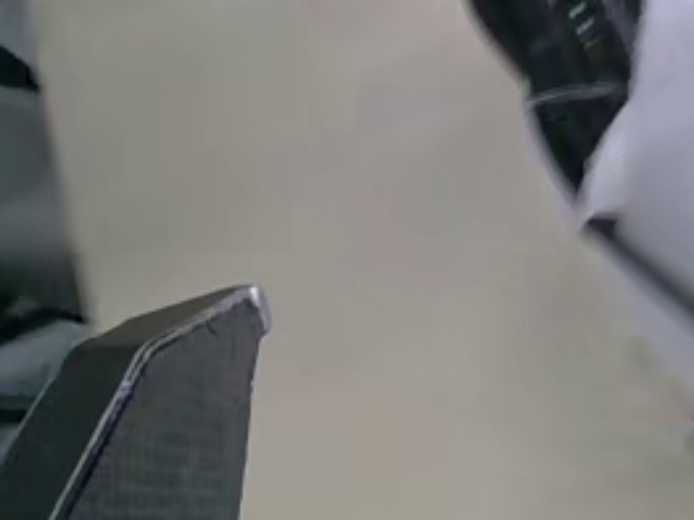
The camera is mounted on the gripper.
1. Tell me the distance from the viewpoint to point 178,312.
9.6cm.
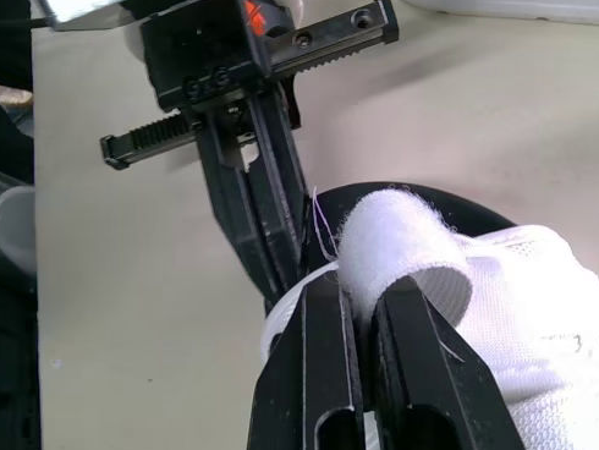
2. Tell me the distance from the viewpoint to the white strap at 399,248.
8.3cm.
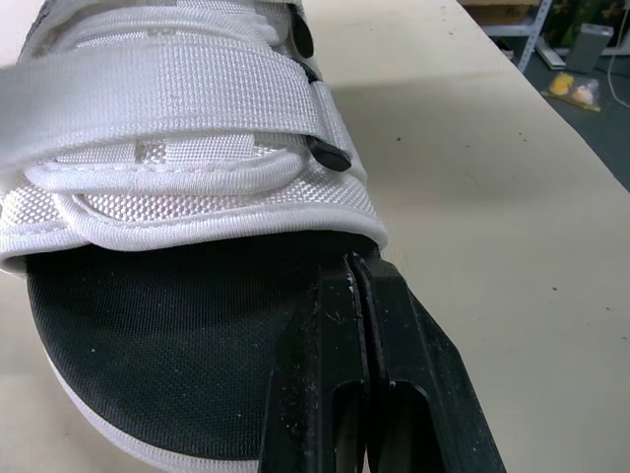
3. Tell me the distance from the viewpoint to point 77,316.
9.0cm.
